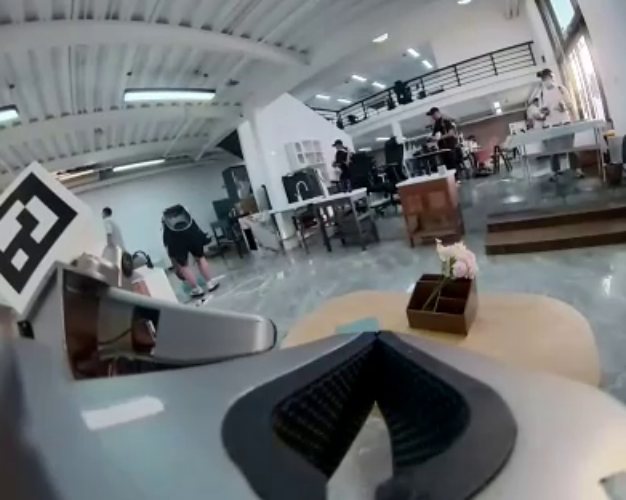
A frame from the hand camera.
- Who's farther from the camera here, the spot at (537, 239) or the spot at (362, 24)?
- the spot at (362, 24)
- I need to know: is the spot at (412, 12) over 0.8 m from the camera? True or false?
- true
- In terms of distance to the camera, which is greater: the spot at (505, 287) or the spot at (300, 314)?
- the spot at (300, 314)
